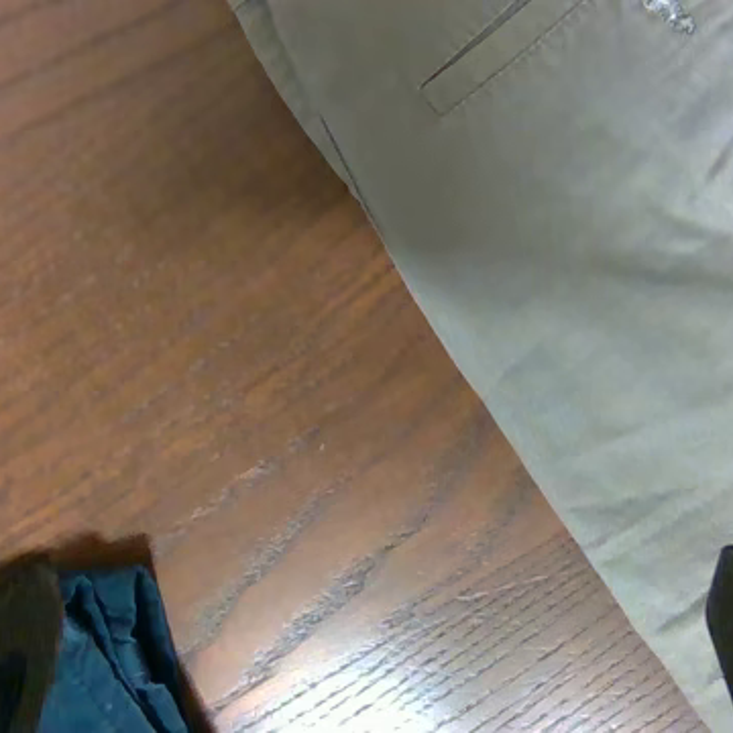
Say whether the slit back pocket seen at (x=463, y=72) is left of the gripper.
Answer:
No
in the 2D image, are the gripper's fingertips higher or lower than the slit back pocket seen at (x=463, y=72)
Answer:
The gripper's fingertips are lower in the 2D image.
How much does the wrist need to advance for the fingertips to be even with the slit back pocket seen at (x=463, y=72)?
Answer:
About 13.7 centimeters along the axis.
